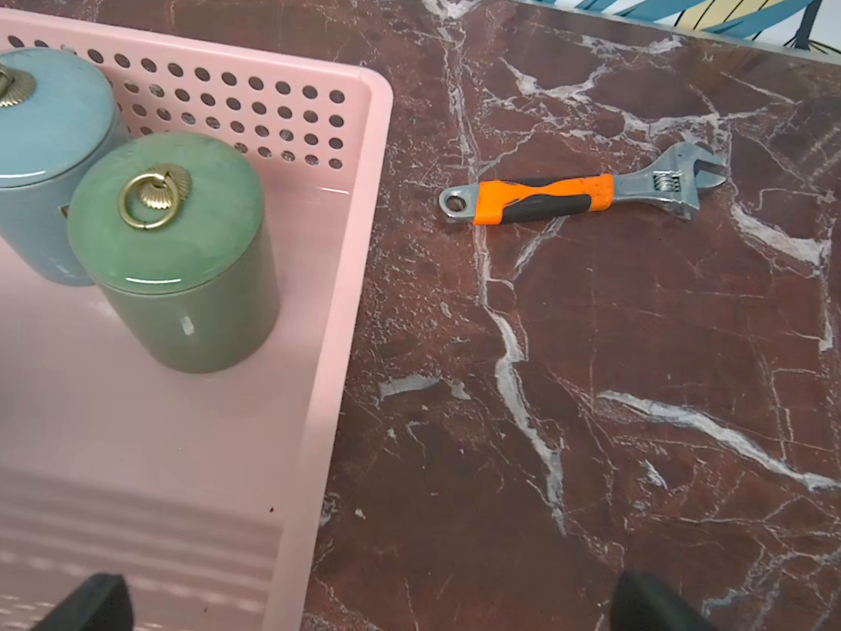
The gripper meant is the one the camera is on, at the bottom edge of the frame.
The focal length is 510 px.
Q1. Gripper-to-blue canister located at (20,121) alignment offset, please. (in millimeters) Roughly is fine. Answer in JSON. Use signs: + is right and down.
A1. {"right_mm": -152, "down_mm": -56}

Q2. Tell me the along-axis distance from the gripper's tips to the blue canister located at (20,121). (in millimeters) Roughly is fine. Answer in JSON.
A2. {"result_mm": 166}

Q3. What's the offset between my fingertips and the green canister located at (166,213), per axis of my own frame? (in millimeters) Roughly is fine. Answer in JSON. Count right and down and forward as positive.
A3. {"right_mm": -81, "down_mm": -29, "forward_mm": 130}

